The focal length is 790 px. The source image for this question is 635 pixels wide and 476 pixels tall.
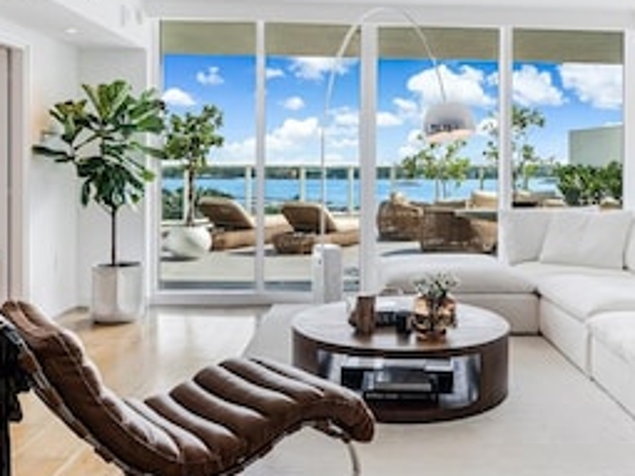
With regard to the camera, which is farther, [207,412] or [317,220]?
[317,220]

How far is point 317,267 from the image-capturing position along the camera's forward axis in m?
5.64

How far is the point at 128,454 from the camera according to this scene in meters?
2.24

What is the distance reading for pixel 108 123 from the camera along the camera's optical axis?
594 centimetres

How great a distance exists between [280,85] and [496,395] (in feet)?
12.5

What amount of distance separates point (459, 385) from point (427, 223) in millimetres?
2897

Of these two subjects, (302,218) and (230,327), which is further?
(302,218)

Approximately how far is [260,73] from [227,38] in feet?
1.35

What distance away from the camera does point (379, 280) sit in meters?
6.60

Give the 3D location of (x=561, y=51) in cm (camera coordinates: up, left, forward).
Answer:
(166, -217, 675)

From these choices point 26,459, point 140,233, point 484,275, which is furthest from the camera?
point 140,233

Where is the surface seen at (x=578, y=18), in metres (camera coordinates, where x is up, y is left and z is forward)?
(1.88, -2.24, 6.49)

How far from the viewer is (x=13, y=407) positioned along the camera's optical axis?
2.32m

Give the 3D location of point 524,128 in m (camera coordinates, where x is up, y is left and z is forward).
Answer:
(0.97, -1.82, 6.76)

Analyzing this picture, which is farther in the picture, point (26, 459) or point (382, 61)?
point (382, 61)

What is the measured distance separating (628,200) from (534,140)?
96 cm

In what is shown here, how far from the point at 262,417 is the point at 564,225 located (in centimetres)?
402

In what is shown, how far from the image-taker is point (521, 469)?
3041mm

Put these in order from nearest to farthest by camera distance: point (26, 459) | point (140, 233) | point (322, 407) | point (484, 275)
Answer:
point (322, 407) → point (26, 459) → point (484, 275) → point (140, 233)

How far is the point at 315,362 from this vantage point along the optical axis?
3.93 meters

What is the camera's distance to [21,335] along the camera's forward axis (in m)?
2.25

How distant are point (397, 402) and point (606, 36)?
178 inches

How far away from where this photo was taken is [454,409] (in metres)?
3.62
